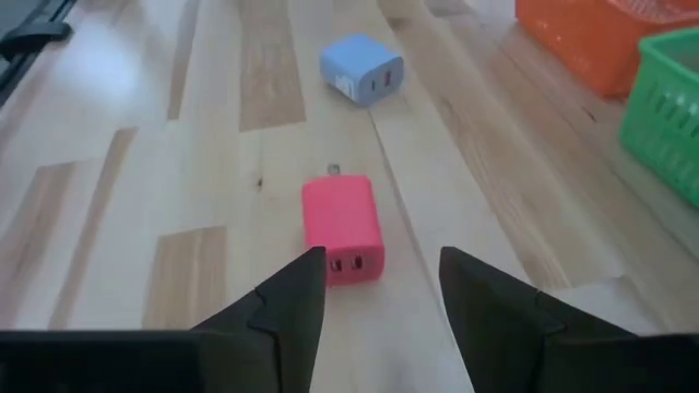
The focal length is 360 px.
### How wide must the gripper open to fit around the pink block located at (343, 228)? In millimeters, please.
Just about 32 millimeters.

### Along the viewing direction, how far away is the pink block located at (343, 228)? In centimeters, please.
14.5 centimeters or so.

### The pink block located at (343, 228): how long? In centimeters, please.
Looks like 5.0 centimeters.

